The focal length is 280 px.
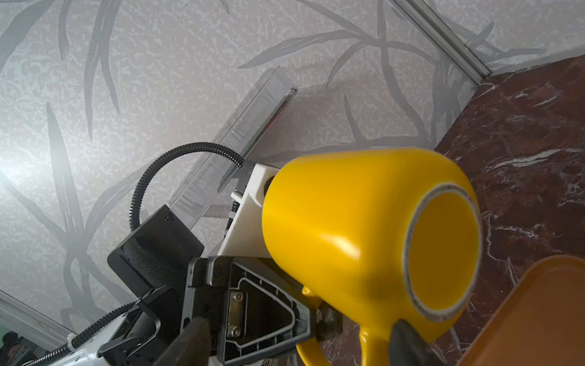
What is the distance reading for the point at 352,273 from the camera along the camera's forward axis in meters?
0.10

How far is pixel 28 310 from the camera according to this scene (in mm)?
641

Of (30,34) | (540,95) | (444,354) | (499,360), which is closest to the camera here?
(499,360)

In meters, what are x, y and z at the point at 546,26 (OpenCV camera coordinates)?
(0.436, -0.252, 0.472)

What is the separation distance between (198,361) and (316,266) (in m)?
0.05

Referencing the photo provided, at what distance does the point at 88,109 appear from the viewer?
0.59 metres

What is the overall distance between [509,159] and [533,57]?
25.4cm

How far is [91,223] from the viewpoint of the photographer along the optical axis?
0.63 meters

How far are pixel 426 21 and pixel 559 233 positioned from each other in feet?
1.61

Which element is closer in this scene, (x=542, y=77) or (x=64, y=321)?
(x=542, y=77)

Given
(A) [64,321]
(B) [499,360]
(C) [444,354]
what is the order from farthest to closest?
(A) [64,321], (C) [444,354], (B) [499,360]

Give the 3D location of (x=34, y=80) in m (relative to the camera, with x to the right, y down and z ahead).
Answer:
(-0.524, -0.197, 0.572)

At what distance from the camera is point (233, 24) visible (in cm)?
59.9

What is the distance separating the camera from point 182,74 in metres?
0.60

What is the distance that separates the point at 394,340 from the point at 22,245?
0.82 metres

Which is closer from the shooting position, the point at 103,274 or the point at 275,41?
the point at 275,41

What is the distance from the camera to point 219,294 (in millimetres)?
212

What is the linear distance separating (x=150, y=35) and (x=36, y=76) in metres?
0.24

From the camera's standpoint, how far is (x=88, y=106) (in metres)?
0.59

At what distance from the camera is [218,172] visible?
0.61 m

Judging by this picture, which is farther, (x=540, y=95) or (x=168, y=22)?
(x=168, y=22)

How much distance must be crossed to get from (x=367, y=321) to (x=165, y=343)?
0.776ft

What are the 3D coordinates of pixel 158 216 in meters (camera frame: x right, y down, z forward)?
(-0.124, 0.029, 0.265)
